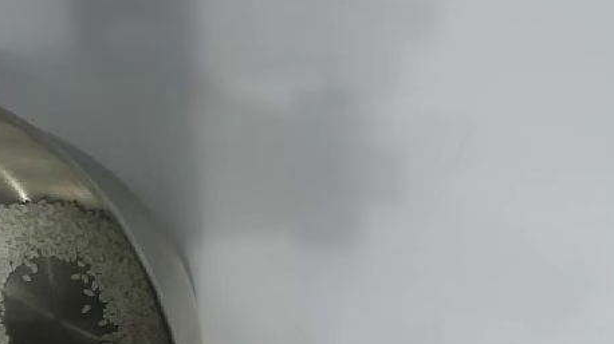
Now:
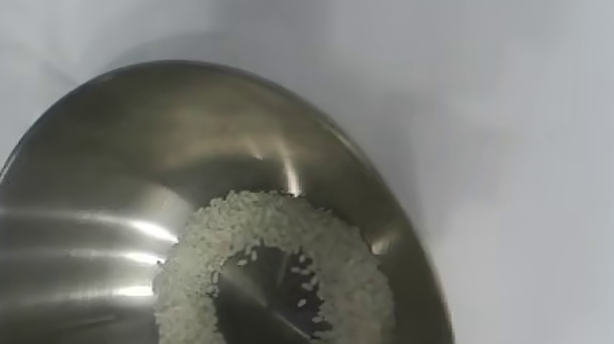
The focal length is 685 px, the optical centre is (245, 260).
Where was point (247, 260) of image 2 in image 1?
[29, 273]
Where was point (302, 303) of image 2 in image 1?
[86, 309]
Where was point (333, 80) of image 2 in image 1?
[83, 85]
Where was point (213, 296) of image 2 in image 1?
[1, 315]
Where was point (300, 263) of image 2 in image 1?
[80, 269]
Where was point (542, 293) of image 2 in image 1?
[299, 266]
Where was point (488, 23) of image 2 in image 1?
[215, 16]
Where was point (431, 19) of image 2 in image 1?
[164, 17]
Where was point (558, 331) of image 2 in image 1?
[317, 299]
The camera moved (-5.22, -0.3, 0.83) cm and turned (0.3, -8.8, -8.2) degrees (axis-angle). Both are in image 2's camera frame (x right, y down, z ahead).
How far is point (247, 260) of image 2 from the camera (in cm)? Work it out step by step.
Same point in image 1: (29, 273)
Lens distortion: small
With the camera's turn undone = (29, 273) rotated by (-0.3, 8.8, 8.2) degrees = (140, 254)
Disparity in x = 140 − 247 = -107 px
Pixels from centre = 140 − 245 = -105 px
Depth = (focal length × move right − pixels from centre × move ahead) ÷ disparity = (685 × (-5.22) − (-105) × 0.83) ÷ (-107) = (-3575.7 − (-87.15)) ÷ (-107) = -3488.55 ÷ (-107) = 32.6 cm
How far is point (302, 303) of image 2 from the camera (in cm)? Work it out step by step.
Same point in image 1: (86, 309)
Lens distortion: small
With the camera's turn undone = (86, 309) rotated by (-0.3, 8.8, 8.2) degrees = (188, 296)
Disparity in x = 188 − 302 = -114 px
Pixels from centre = 188 − 245 = -57 px
Depth = (focal length × move right − pixels from centre × move ahead) ÷ disparity = (685 × (-5.22) − (-57) × 0.83) ÷ (-114) = (-3575.7 − (-47.31)) ÷ (-114) = -3528.39 ÷ (-114) = 31.0 cm
